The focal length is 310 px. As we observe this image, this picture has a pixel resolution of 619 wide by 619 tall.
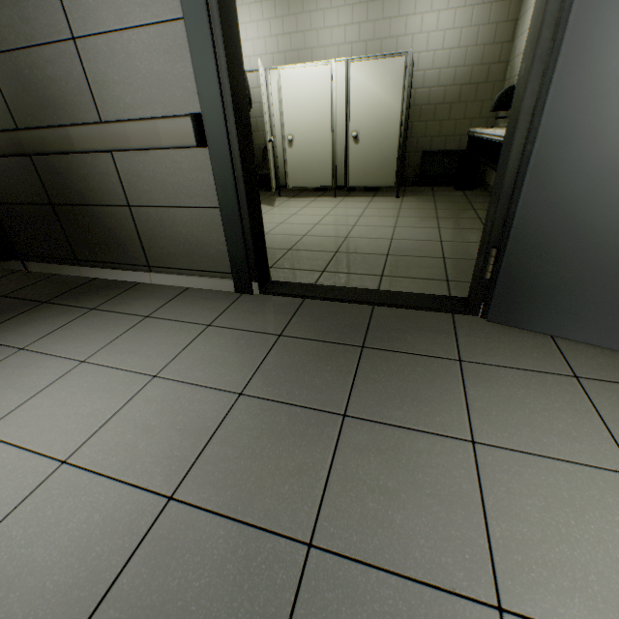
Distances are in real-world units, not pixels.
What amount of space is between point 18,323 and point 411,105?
6391mm

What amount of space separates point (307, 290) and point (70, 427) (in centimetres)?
156

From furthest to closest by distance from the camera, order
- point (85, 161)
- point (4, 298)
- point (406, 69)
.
point (406, 69), point (4, 298), point (85, 161)

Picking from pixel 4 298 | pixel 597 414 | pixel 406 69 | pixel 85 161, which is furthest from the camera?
pixel 406 69

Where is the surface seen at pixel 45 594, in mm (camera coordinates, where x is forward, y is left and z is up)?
(850, 724, -782)

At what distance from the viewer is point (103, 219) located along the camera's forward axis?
98.3 inches

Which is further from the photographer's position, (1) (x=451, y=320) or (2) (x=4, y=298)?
(2) (x=4, y=298)

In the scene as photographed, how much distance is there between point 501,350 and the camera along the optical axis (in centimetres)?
165

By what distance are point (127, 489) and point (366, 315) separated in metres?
1.50

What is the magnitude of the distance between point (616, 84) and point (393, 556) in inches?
72.5

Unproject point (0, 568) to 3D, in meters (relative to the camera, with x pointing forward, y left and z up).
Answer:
(0.91, 0.91, -0.76)

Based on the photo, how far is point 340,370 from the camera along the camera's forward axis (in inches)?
62.1

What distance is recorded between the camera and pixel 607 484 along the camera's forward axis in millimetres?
1027

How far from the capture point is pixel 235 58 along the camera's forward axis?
68.9 inches

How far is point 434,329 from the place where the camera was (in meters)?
1.85

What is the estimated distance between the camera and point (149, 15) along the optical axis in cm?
169

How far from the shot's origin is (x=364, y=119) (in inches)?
192

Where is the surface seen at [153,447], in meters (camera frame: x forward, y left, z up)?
(1.24, 0.63, -0.55)

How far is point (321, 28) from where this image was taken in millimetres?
5422

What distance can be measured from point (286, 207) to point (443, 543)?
4.86 metres

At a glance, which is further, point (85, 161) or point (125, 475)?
point (85, 161)

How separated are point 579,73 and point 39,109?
124 inches

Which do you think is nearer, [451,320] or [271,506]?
[271,506]
